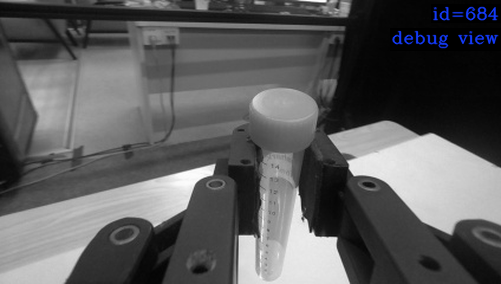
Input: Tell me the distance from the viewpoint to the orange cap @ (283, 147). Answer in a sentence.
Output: Relative to the camera, the orange cap @ (283, 147) sits at a depth of 0.08 m.
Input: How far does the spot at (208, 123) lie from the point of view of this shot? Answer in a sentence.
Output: The depth of the spot at (208, 123) is 1.85 m.
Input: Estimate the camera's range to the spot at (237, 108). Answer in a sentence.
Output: The range from the camera to the spot at (237, 108) is 2.10 m.
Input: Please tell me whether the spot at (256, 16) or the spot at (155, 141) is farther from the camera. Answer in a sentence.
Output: From the camera's viewpoint, the farther of the spot at (256, 16) and the spot at (155, 141) is the spot at (155, 141).
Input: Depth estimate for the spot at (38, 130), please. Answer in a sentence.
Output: The spot at (38, 130) appears at a camera distance of 1.60 m.
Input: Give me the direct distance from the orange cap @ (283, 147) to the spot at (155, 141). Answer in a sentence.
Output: The direct distance between the orange cap @ (283, 147) and the spot at (155, 141) works out to 1.65 m.
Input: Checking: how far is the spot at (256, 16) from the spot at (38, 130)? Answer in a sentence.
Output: The spot at (256, 16) and the spot at (38, 130) are 1.51 m apart.
